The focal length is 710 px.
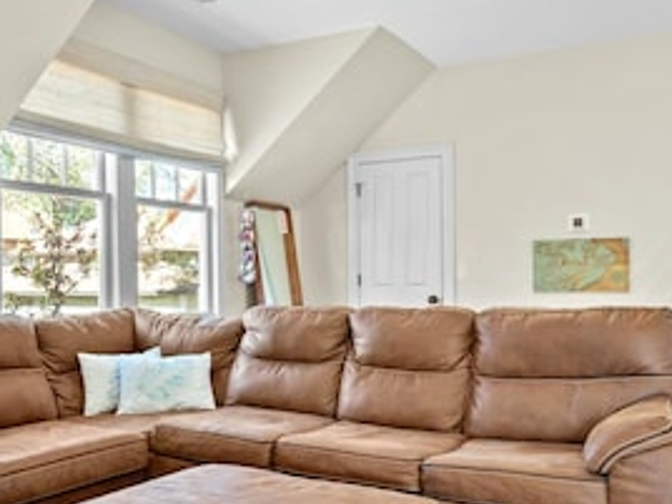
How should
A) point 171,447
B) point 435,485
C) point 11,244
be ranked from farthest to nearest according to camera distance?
1. point 11,244
2. point 171,447
3. point 435,485

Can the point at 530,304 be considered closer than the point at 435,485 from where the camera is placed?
No

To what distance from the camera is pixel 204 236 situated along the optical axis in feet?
17.2

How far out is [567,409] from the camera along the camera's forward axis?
9.27ft

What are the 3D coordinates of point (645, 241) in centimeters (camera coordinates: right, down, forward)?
(209, -5, 496)

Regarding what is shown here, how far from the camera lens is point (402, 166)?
577 centimetres

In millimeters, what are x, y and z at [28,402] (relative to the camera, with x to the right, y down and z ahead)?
(-1416, 696, 3165)

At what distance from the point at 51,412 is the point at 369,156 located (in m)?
3.43

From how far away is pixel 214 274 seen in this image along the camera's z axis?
206 inches

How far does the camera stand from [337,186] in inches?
237

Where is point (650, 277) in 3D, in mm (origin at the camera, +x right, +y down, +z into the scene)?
(2123, 184, 4942)

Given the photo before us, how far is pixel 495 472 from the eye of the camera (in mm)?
2399

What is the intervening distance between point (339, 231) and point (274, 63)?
1525mm

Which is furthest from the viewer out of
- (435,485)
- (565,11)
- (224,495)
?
(565,11)

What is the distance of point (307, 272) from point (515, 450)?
3.56 metres

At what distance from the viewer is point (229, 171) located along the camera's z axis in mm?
5264

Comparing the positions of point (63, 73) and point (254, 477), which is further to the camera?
point (63, 73)

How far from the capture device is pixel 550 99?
17.4 feet

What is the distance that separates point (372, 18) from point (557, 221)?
196 centimetres

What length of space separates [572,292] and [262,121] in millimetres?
2543

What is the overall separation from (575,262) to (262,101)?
2.52 metres

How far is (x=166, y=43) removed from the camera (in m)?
4.85

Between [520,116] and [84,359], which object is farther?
[520,116]
